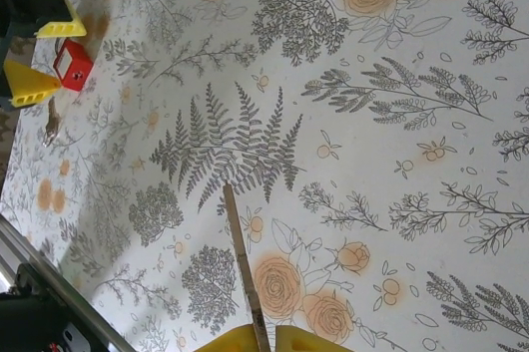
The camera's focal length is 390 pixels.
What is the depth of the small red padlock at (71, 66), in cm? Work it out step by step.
Real size ≈ 4.9 cm
Edges: (62, 84), (82, 46)
Size in pixels = sqrt((82 - 62)^2 + (84 - 46)^2) = 43 px
Distance from the camera = focal length * real size / size in pixels = 390 * 4.9 / 43 = 44.4 cm
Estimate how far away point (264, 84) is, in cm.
27.2
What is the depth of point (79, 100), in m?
0.44
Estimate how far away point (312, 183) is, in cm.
23.9
